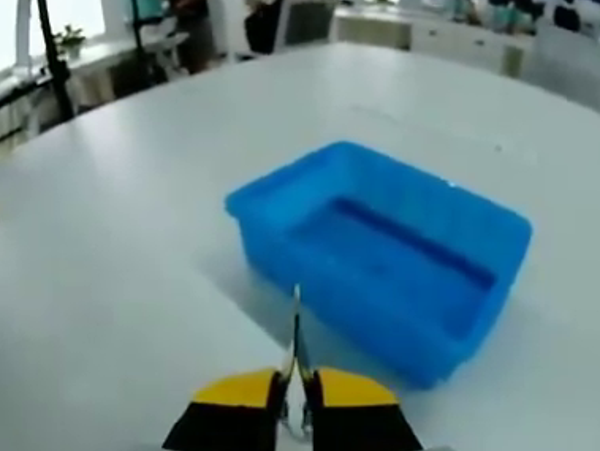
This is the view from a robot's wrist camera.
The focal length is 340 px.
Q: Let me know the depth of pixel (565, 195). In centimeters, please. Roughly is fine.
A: 30 cm.
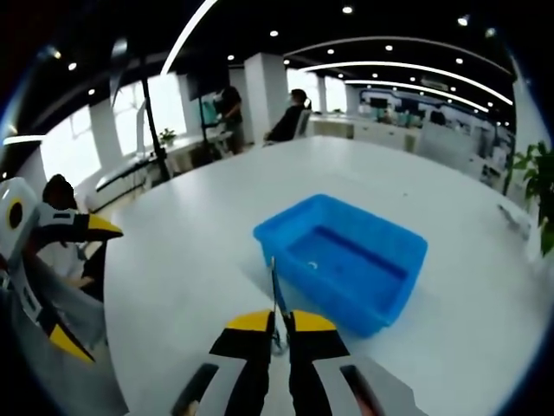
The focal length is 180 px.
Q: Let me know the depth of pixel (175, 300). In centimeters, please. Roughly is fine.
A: 19 cm.
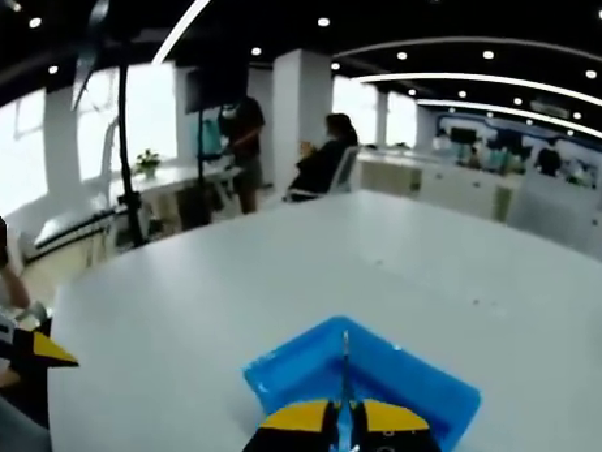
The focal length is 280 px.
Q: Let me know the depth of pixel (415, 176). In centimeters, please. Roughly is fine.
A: 351 cm.
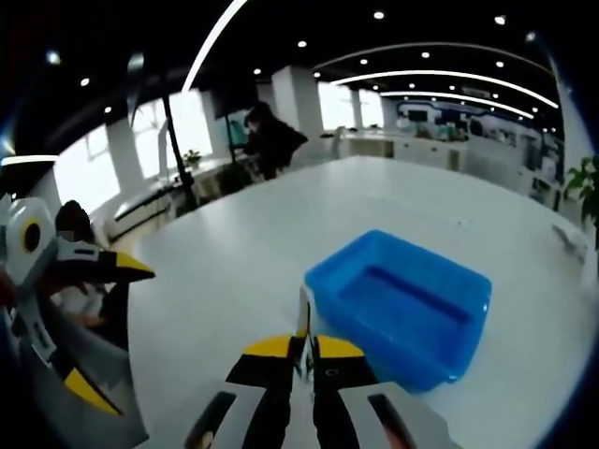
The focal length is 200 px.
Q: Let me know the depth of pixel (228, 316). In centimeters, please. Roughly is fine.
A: 22 cm.
